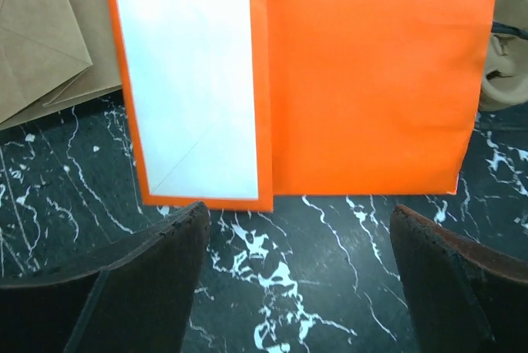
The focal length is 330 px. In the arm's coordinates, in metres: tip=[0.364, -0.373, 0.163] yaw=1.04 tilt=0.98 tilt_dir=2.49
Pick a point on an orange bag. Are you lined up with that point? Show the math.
Orange bag: pixel (368, 83)
Where the gripper would land if it went straight down: (273, 206)
Offset right in the picture: about 0.068 m
Offset up in the picture: about 0.094 m
Picture right, in the arm's axes = (cos(yaw), sin(yaw)) = (cos(1.04), sin(1.04)) = (0.506, 0.862)
Picture up, in the arm's axes = (-sin(yaw), cos(yaw)) = (-0.862, 0.506)
Move = offset right * picture right + offset up * picture up = 0.068 * (0.506, 0.862) + 0.094 * (-0.862, 0.506) = (-0.047, 0.106) m
Goal = tip + move = (0.364, -0.373) + (-0.047, 0.106) = (0.317, -0.267) m
Distance to move = sqrt((-0.047)^2 + 0.106^2) = 0.116 m
Lined up (within 0.02 m)? 0.116 >= 0.02, so no
